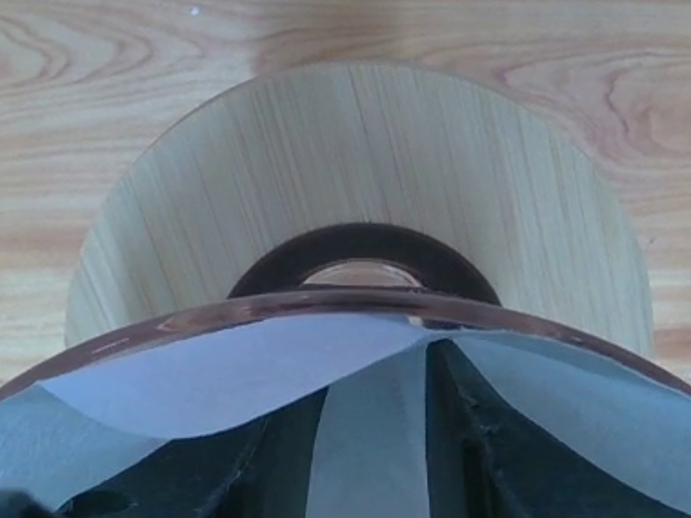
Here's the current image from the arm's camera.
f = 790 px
Question: Which one is closer to the lens, the spot at x=662, y=68 or the spot at x=220, y=131, in this image?
Answer: The spot at x=220, y=131.

Question: Given the spot at x=582, y=271 and the spot at x=151, y=353, return the one farther from the camera.
Answer: The spot at x=582, y=271.

Question: So how far away from us is the spot at x=82, y=229 in this picture?
Answer: Roughly 30.1 cm.

Question: How far is the spot at x=664, y=137 from me, looking through this camera?
Answer: Roughly 29.1 cm.

Question: how far away is the spot at x=82, y=229 from the spot at x=426, y=48
Answer: Roughly 14.5 cm.

Question: how far is it the spot at x=664, y=137 to the spot at x=151, y=353
Answer: Roughly 24.9 cm.

